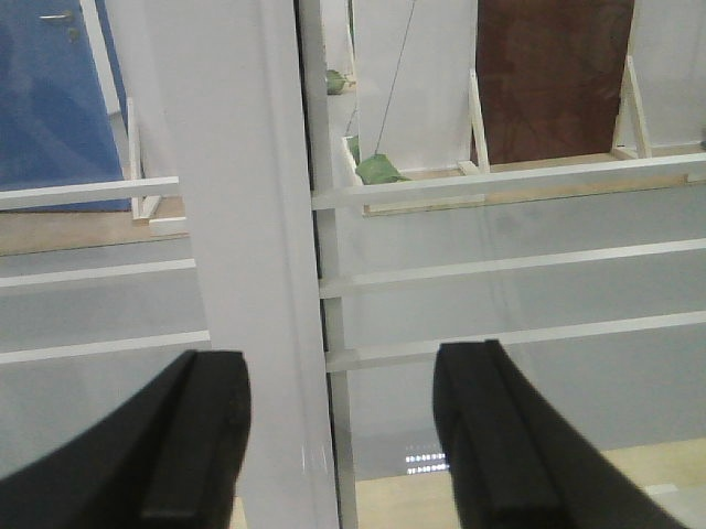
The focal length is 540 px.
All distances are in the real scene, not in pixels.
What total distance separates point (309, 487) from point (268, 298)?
0.187 metres

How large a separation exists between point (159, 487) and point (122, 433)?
1.0 centimetres

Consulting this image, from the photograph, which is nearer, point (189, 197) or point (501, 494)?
point (501, 494)

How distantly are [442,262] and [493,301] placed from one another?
55 millimetres

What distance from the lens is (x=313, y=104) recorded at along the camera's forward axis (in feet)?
1.143

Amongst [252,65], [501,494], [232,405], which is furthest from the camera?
[252,65]

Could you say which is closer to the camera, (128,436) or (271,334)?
(128,436)

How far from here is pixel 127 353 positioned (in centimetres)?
40.5

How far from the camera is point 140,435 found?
3.22 inches

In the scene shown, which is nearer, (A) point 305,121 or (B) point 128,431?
(B) point 128,431

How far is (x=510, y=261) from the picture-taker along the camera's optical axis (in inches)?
15.34

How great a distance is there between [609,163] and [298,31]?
0.727 feet

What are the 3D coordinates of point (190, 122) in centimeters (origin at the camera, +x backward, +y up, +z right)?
(-33.5, 7.3, -9.4)

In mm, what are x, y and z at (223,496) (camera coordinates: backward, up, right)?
(-88, -41, -19)

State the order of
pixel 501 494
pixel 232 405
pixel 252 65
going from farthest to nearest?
pixel 252 65 → pixel 232 405 → pixel 501 494

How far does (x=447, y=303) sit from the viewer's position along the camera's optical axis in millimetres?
398

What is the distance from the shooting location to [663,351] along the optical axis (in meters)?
0.441

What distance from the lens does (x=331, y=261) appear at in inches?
14.65

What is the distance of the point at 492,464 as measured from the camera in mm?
79

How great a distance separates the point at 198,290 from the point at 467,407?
12.12 inches

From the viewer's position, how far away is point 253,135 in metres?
0.335

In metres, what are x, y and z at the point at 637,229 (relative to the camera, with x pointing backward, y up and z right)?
(-0.390, 0.008, 0.207)

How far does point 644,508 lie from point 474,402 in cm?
2.8
